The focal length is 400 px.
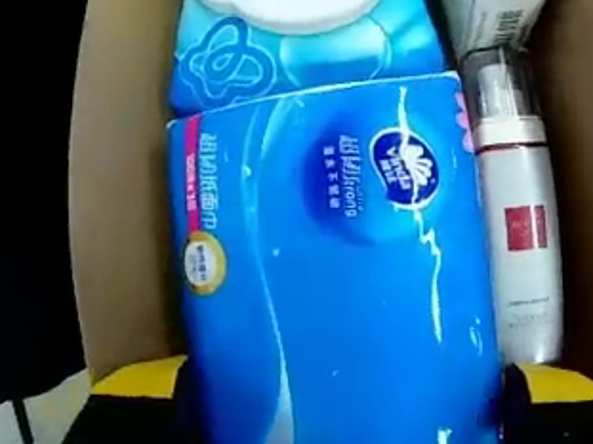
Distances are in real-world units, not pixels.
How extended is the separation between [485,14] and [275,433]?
0.147 meters

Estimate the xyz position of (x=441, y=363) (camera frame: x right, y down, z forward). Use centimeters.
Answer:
(3.8, 3.9, 9.8)

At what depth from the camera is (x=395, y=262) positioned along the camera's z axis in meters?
0.102

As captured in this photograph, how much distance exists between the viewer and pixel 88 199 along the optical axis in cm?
10.2

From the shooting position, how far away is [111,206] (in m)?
0.111

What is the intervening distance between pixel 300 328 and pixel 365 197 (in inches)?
1.55

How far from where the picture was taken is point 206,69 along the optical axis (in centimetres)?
12.8

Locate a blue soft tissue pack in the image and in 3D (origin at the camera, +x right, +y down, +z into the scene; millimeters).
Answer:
(332, 277), at (9, 15, 105)

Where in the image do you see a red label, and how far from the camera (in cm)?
(519, 216), 12.1 cm

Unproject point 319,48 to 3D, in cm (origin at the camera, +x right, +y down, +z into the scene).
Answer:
(0.7, -5.5, 11.9)

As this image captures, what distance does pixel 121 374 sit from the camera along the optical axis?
100 millimetres

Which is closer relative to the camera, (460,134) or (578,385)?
(578,385)

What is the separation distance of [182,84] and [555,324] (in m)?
0.156

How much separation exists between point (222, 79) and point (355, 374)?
0.331ft

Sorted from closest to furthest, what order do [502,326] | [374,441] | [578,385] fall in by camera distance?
[578,385]
[374,441]
[502,326]

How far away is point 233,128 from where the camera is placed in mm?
116

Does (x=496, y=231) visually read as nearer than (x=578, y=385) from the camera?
No

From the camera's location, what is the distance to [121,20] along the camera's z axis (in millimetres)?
117

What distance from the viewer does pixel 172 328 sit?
131 mm
